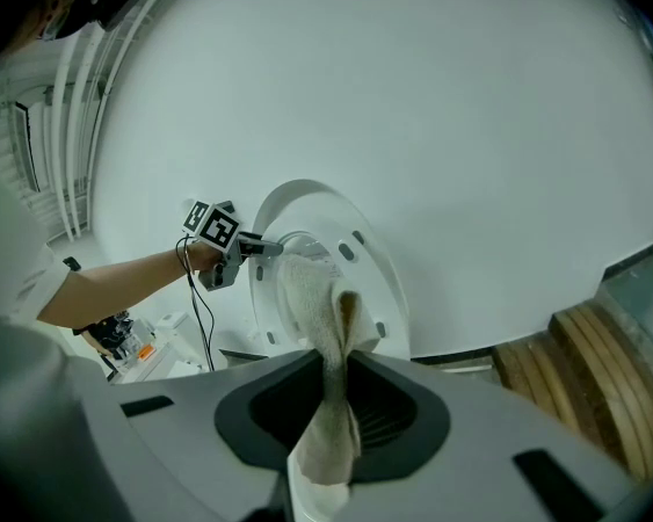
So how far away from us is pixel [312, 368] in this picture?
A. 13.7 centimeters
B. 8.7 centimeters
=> B
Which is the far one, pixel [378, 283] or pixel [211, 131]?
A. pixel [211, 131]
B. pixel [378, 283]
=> A
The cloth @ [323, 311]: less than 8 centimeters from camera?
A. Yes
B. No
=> B
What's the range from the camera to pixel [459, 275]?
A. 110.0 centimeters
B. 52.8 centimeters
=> B
